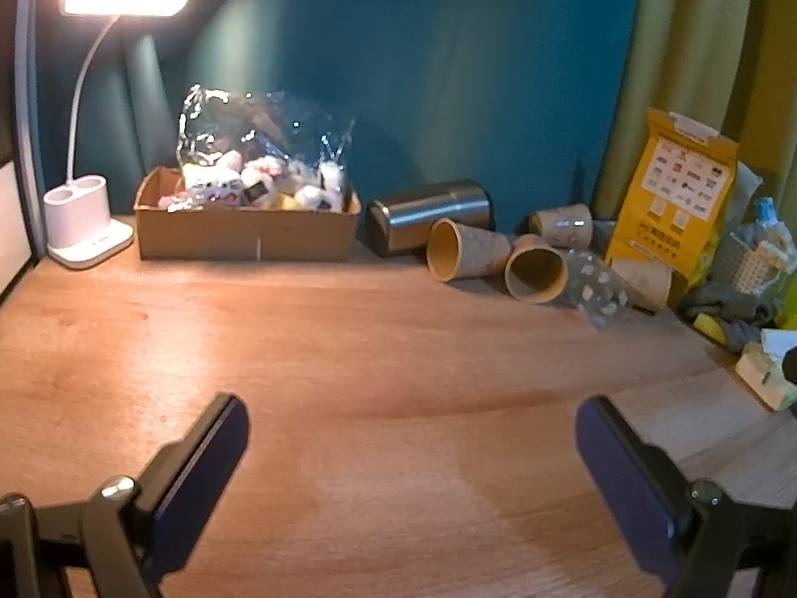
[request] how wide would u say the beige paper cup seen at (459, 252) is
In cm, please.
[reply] 6.3 cm.
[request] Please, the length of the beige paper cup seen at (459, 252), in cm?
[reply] 9.8 cm.
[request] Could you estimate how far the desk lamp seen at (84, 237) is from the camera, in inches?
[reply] 16.0 in.
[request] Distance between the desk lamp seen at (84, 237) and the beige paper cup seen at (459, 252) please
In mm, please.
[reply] 450 mm.
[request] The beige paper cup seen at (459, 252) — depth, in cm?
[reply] 48.2 cm.
